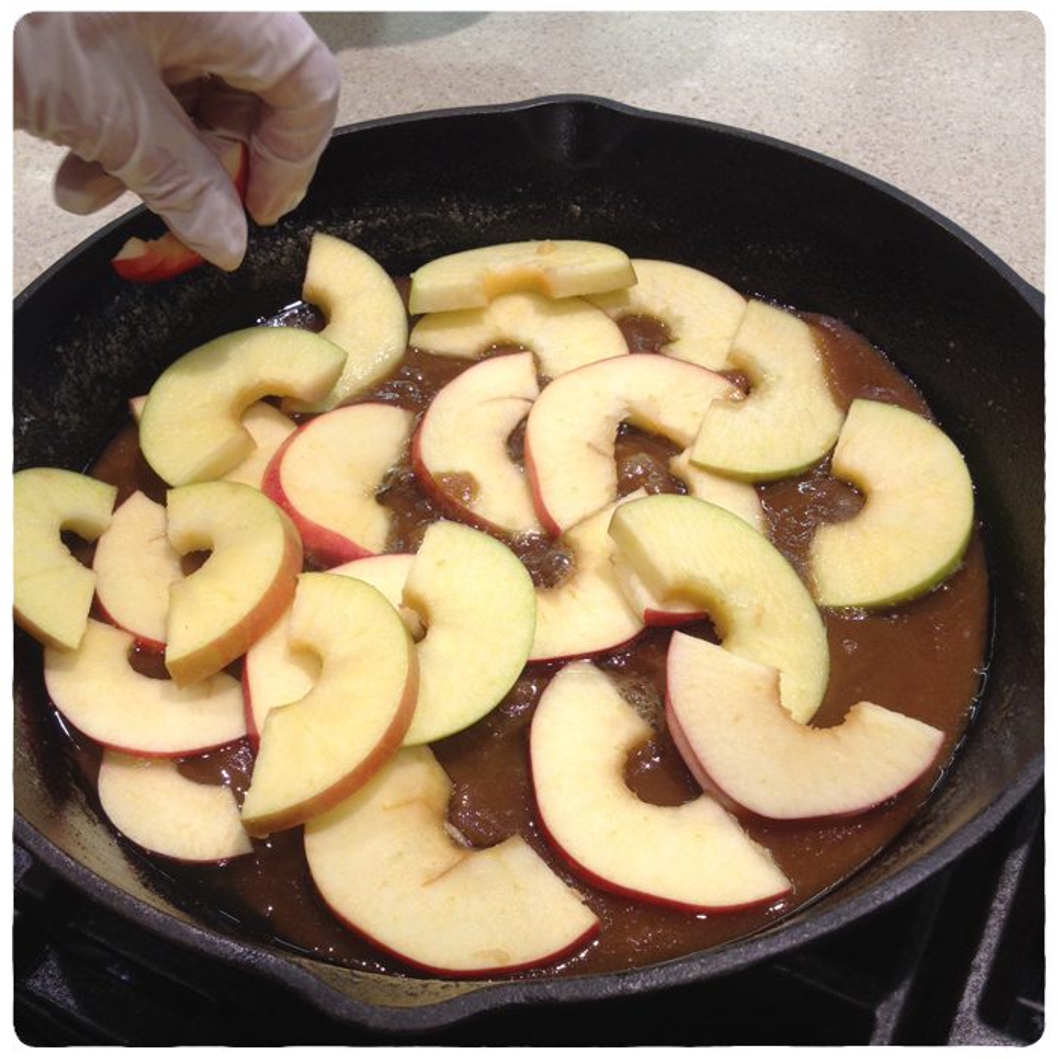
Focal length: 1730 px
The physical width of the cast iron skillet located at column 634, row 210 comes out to 32 cm.
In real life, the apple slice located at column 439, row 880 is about 7 cm long.
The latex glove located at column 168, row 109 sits 46 cm from the camera.
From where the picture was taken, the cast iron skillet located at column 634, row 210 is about 57 cm away.
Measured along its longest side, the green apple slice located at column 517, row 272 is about 7 cm.
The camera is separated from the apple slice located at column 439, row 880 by 42 cm.
